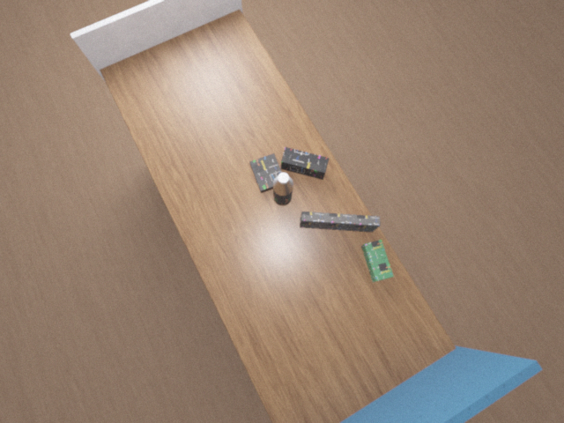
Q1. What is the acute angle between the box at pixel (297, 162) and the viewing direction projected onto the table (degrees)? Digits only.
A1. 77

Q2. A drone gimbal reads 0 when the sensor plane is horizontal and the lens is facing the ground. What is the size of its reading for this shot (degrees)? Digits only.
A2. 16

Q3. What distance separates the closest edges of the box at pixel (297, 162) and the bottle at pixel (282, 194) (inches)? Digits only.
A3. 2.5

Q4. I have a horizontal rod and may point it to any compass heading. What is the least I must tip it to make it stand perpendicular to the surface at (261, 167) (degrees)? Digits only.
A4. 90

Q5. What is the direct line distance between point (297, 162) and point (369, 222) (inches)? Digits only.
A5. 11.8

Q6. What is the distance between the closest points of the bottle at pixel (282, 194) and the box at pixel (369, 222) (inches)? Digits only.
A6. 2.5

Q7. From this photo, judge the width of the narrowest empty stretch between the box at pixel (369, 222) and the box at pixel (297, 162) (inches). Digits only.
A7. 5.5

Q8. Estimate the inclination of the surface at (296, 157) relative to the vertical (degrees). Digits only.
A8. 90

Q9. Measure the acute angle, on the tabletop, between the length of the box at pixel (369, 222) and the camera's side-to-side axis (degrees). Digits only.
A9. 4

